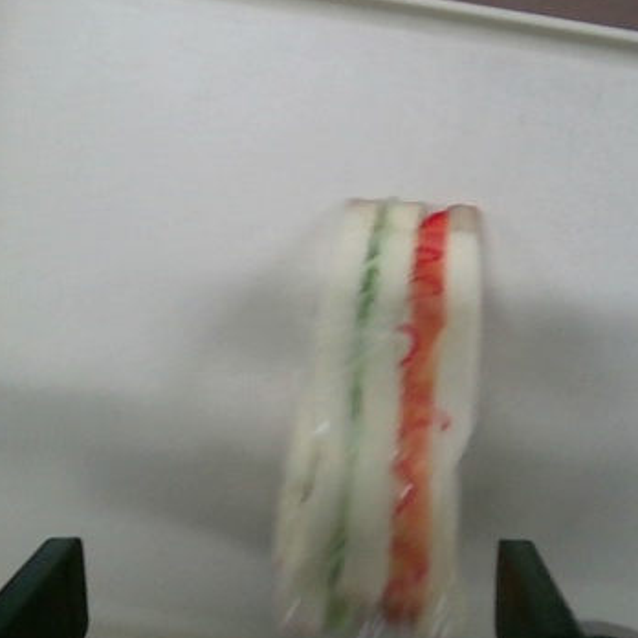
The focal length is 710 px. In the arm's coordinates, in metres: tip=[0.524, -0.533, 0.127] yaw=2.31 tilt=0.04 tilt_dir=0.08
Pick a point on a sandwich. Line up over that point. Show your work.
Sandwich: at (385, 433)
Going straight down, the gripper lands at: (315, 445)
Gap right in the picture ≈ 0.022 m
Gap up in the picture ≈ 0.005 m
Picture right, in the arm's axes = (cos(yaw), sin(yaw)) = (cos(2.31), sin(2.31)) = (-0.674, 0.739)
Picture up, in the arm's axes = (-sin(yaw), cos(yaw)) = (-0.739, -0.674)
Move = gap right × picture right + gap up × picture up = 0.022 × (-0.674, 0.739) + 0.005 × (-0.739, -0.674) = (-0.019, 0.013) m
New position = tip + move = (0.524, -0.533) + (-0.019, 0.013) = (0.505, -0.520) m
Distance to move = √((-0.019)² + 0.013²) = 0.023 m
Lined up before moving (within 0.02 m)? 0.023 ≥ 0.02, so no
